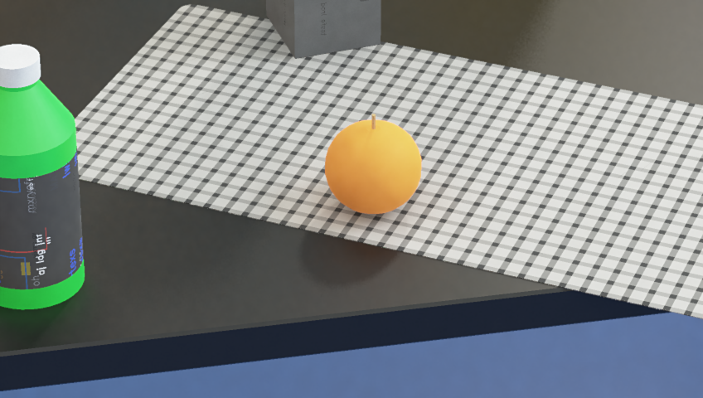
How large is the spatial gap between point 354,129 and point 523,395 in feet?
3.311

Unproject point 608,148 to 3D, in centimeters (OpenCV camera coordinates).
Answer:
(17.4, -3.5, 187.7)

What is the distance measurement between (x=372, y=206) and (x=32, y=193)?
0.771 ft

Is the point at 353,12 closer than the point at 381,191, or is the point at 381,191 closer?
the point at 381,191

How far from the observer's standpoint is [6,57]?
1656 mm

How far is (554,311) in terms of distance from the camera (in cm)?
174.3

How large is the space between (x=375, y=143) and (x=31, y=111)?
0.239 meters

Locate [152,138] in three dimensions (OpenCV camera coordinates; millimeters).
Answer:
(-135, -41, 1885)

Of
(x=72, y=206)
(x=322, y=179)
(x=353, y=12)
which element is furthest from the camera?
(x=353, y=12)

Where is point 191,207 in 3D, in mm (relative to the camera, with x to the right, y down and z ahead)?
(-105, 6, 1813)

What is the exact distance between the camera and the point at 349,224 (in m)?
1.796

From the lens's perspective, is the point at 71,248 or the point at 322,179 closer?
the point at 71,248

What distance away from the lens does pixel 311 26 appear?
6.454ft

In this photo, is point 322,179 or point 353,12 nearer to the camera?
point 322,179

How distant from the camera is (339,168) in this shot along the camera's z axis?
1.778m

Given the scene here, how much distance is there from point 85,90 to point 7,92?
0.286 metres

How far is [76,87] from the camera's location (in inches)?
76.56

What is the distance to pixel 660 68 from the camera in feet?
6.460

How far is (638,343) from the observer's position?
2.828m

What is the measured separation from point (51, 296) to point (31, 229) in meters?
0.053

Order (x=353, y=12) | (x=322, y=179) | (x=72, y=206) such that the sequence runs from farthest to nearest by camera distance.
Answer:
(x=353, y=12), (x=322, y=179), (x=72, y=206)

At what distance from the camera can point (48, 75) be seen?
195.9 centimetres

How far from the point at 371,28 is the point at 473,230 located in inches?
9.83
